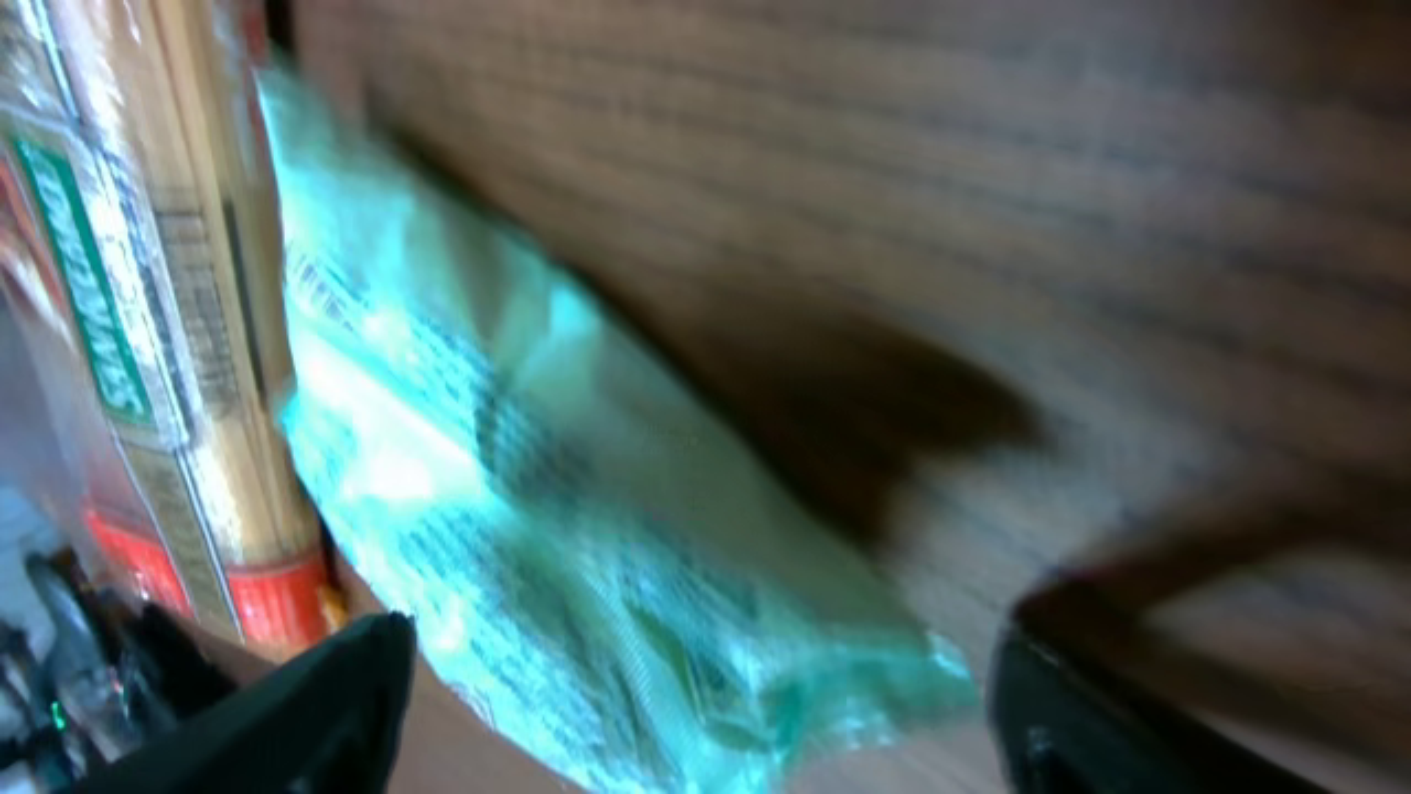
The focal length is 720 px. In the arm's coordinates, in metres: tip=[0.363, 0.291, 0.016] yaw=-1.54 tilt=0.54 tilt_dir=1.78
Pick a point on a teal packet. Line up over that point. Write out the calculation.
Teal packet: pixel (664, 631)
Going straight down, the gripper lands at: (697, 656)
Gap right in the image ≈ -0.003 m
Gap up in the image ≈ 0.006 m
Image right, in the arm's axes = (cos(yaw), sin(yaw)) = (cos(-1.54), sin(-1.54)) = (0.031, -1.000)
Image up, in the arm's axes = (-sin(yaw), cos(yaw)) = (1.000, 0.031)
Move = gap right × image right + gap up × image up = -0.003 × (0.031, -1.000) + 0.006 × (1.000, 0.031) = (0.006, 0.003) m
New position = tip + move = (0.363, 0.291) + (0.006, 0.003) = (0.369, 0.294) m
Length of the move = √(0.006² + 0.003²) = 0.007 m
Lined up before moving (within 0.02 m)? 0.007 < 0.02, so yes
